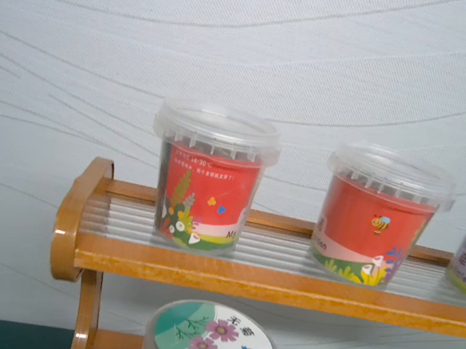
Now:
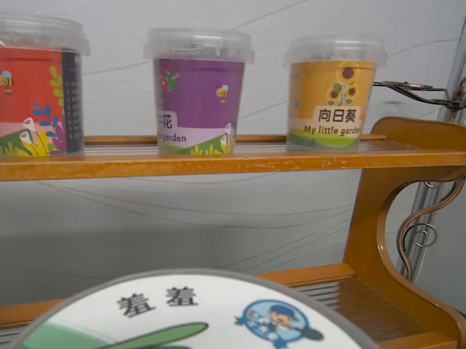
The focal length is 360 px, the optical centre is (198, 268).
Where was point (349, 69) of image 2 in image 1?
out of view
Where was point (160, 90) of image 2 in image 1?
out of view
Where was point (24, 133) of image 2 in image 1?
[368, 266]
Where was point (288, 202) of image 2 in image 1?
hidden
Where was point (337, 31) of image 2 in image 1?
out of view
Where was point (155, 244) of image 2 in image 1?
hidden
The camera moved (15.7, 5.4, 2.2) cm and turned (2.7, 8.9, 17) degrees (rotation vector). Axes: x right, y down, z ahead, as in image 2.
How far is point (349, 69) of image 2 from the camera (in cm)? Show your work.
Same point in image 1: out of view, so can't triangulate
Estimated depth ≈ 23.5 cm
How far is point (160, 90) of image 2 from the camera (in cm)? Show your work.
Same point in image 1: out of view, so can't triangulate
Estimated depth ≈ 22.4 cm
